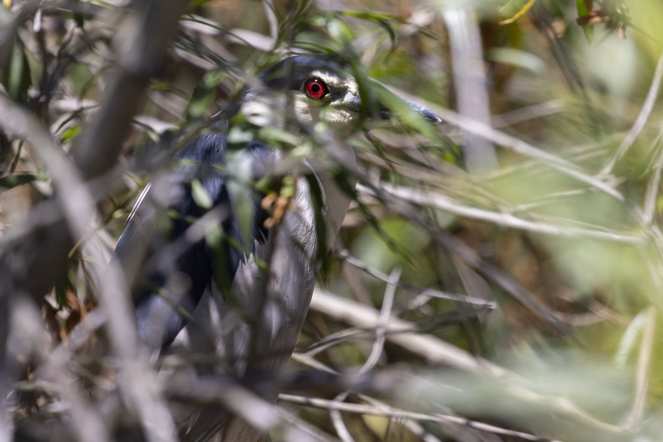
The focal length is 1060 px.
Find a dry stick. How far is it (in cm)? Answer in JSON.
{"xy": [451, 357], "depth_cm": 82.3}
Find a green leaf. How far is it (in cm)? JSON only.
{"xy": [205, 93], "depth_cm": 58.0}
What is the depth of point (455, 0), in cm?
76.1
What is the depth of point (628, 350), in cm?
67.6
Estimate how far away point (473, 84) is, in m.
0.88
